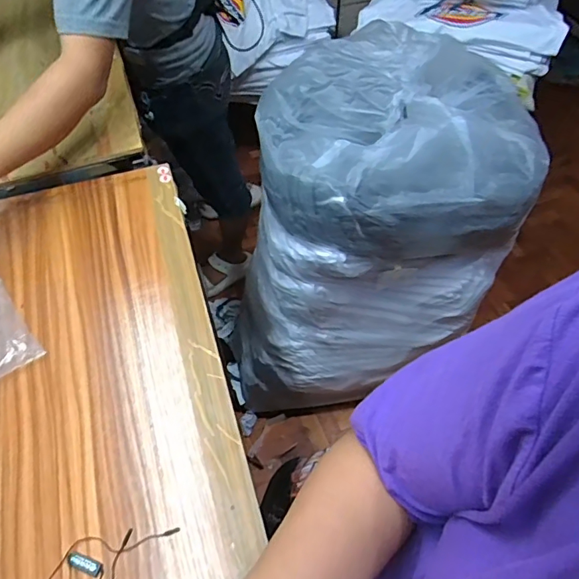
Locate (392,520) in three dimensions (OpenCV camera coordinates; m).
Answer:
(0.070, 0.157, 0.317)

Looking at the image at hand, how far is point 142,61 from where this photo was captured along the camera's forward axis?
865mm

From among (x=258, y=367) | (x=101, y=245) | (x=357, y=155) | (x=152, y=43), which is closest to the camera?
(x=101, y=245)

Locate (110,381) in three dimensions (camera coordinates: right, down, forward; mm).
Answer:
(-181, 93, 473)

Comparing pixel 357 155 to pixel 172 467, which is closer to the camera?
pixel 172 467

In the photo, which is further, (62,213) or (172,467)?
(62,213)

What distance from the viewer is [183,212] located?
618mm

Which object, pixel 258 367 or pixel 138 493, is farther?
pixel 258 367

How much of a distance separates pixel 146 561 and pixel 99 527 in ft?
0.165

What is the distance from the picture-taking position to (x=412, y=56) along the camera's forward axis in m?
0.772

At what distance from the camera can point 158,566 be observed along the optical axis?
1.252ft

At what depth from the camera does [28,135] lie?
53.8cm

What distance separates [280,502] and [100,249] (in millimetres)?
380

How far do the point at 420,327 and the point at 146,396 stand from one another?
718 mm

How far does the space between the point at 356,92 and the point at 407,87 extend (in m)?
0.087

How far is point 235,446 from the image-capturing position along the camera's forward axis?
1.423 feet

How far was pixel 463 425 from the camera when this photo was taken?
253mm

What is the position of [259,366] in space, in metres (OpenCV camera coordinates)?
(-0.078, 0.201, 1.218)

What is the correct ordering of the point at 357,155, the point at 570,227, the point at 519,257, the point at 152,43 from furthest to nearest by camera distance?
1. the point at 570,227
2. the point at 519,257
3. the point at 152,43
4. the point at 357,155

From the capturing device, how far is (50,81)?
21.55 inches

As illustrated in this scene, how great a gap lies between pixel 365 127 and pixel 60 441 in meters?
0.667

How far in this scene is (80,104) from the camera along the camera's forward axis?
1.851 feet

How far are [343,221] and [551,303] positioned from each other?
555 millimetres
